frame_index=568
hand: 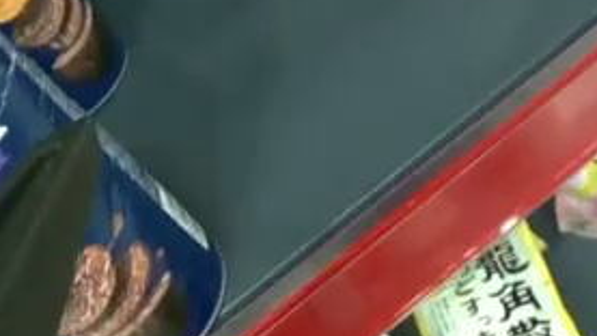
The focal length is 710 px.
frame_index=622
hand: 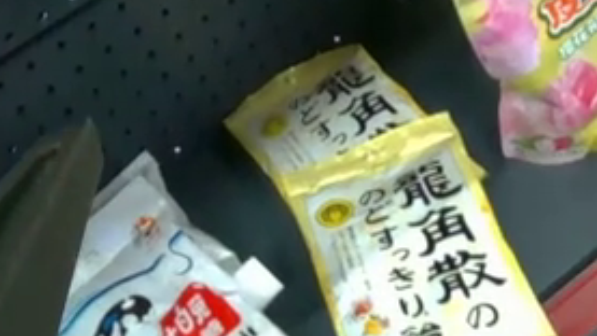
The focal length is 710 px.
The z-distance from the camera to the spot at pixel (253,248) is 52.7 cm.
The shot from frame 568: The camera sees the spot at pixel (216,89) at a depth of 32.9 cm.
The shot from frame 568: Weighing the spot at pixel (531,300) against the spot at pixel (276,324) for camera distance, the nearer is the spot at pixel (276,324).
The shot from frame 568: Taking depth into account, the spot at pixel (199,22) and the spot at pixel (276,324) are 17.1 cm apart.
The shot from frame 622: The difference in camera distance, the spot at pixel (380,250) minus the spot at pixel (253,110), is -12.2 cm.
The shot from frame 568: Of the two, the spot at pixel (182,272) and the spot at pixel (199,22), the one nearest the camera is the spot at pixel (182,272).
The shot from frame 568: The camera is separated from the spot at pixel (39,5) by 31.5 cm.
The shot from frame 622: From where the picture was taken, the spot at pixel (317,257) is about 49.5 cm away.
